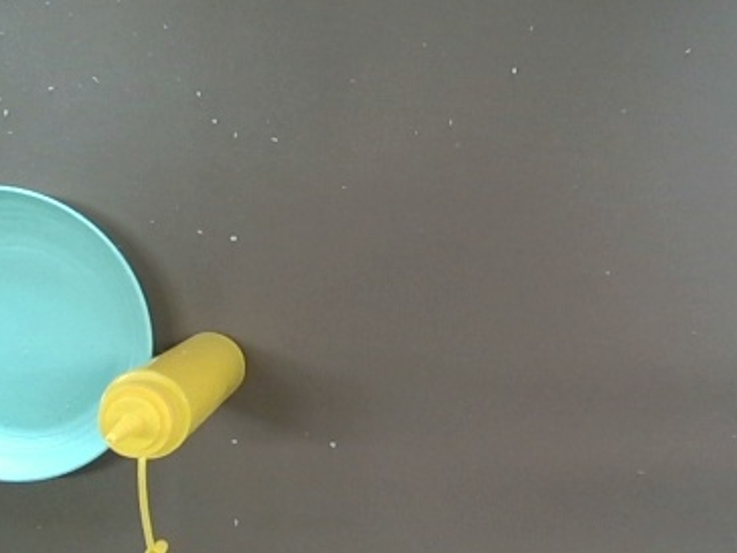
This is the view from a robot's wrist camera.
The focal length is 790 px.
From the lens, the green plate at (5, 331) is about 55.3 cm away.
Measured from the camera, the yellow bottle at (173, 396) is 40.7 cm away.
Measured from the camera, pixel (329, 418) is 54.7 cm away.
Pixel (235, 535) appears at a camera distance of 56.1 cm.
